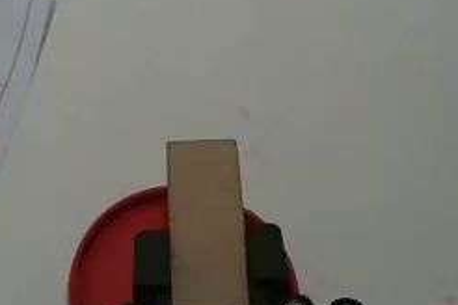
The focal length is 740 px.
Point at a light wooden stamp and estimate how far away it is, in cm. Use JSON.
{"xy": [207, 238], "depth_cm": 16.8}
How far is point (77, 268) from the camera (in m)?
0.199
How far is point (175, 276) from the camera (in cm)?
16.4
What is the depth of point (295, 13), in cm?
28.4
